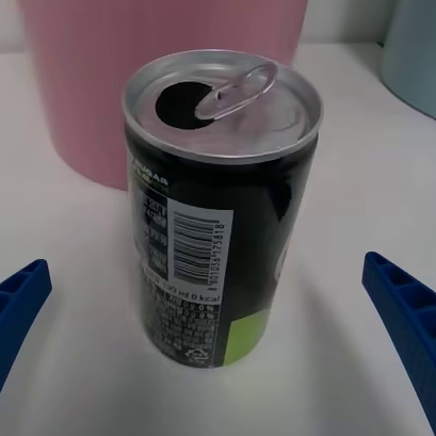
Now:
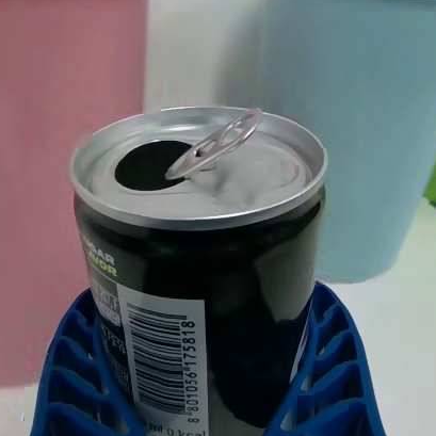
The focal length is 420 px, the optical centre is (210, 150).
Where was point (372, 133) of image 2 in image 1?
out of view
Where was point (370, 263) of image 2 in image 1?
out of view
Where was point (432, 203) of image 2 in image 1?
out of view
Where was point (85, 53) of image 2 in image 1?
out of view
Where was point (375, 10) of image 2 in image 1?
out of view
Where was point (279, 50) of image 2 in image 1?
out of view
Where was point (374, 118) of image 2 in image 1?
out of view
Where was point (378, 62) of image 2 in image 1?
out of view
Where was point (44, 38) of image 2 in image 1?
out of view
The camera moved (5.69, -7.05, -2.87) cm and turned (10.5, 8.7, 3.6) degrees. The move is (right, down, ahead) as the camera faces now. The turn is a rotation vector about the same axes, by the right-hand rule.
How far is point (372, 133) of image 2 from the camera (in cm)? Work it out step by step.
Match in image 1: out of view, so can't triangulate
Depth by eye ~ 27.3 cm
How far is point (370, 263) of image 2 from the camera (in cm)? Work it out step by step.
Match in image 1: out of view, so can't triangulate
Depth by eye ~ 33.4 cm
